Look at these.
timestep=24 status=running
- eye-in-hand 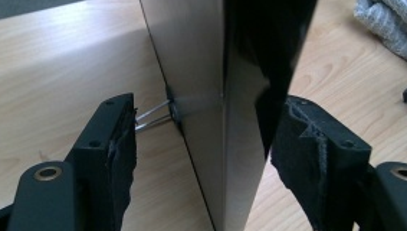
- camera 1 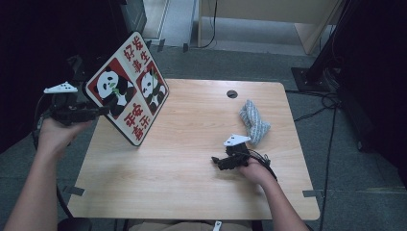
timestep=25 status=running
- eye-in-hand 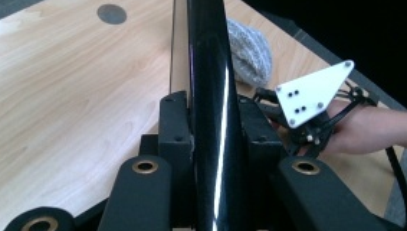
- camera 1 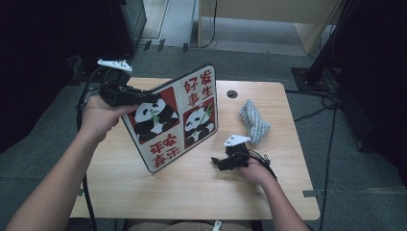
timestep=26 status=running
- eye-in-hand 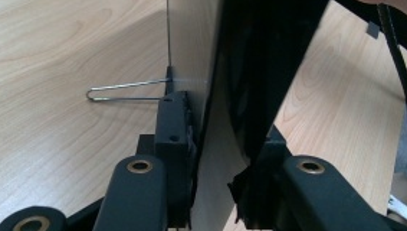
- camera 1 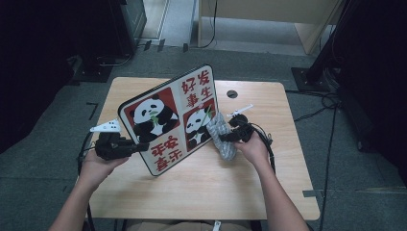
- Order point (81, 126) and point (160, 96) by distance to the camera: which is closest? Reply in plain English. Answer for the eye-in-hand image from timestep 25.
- point (81, 126)
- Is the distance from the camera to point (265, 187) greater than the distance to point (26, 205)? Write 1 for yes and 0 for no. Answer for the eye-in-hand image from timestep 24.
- 1
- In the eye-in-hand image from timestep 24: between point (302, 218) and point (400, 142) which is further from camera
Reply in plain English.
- Point (400, 142) is more distant.
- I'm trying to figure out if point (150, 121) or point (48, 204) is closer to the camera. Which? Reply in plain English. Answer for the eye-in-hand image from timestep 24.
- Point (48, 204) is nearer the lens.
